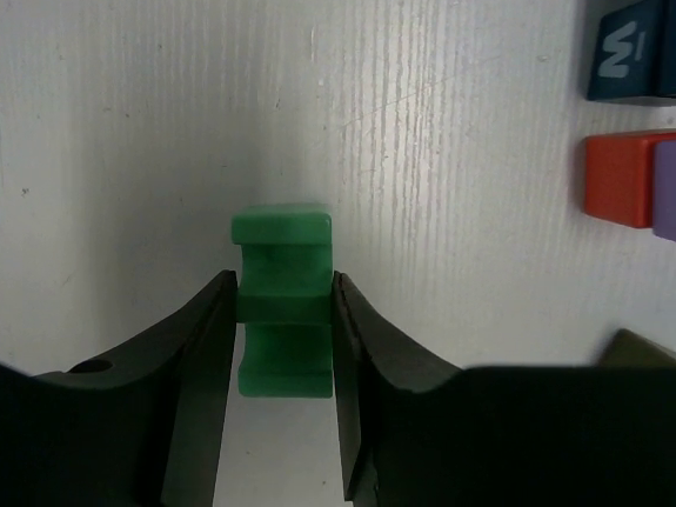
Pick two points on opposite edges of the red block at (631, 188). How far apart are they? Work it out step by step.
True size ≈ 3.0 cm
Edges: (631, 226), (633, 133)
Size in the image = √((633 − 631)² + (226 − 133)²) = 93 px
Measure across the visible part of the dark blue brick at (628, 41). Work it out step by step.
True size ≈ 2.9 cm
Edges: (621, 98), (633, 5)
Size in the image = √((633 − 621)² + (98 − 5)²) = 94 px
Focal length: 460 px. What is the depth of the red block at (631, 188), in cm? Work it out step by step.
Depth = focal length × true size ÷ size in the image = 460 × 3.0 ÷ 93 = 14.8 cm
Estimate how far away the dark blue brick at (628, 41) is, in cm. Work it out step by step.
Depth = focal length × true size ÷ size in the image = 460 × 2.9 ÷ 94 = 14.2 cm
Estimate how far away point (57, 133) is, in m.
0.17
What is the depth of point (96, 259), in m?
0.18
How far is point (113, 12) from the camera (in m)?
0.16
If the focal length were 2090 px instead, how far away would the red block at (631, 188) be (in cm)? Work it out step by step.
Depth = focal length × true size ÷ size in the image = 2090 × 3.0 ÷ 93 = 67.4 cm
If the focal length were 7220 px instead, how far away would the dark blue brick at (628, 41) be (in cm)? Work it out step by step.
Depth = focal length × true size ÷ size in the image = 7220 × 2.9 ÷ 94 = 222.7 cm
